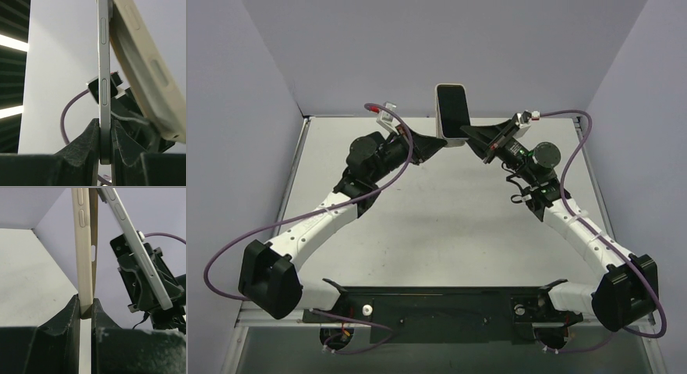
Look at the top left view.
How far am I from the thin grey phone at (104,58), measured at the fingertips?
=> 5.3 centimeters
